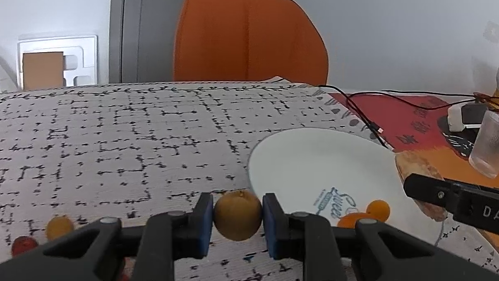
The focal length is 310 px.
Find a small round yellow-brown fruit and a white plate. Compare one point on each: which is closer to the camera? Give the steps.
Small round yellow-brown fruit: pixel (236, 216), depth ~ 12.8 cm
White plate: pixel (328, 173), depth ~ 33.8 cm
Compare the depths: 12.8 < 33.8
Closer to the camera: small round yellow-brown fruit
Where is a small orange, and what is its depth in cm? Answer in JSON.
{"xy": [379, 208], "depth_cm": 26.8}
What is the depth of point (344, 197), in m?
0.311
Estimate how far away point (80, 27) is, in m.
1.420
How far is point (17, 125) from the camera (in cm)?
32.8
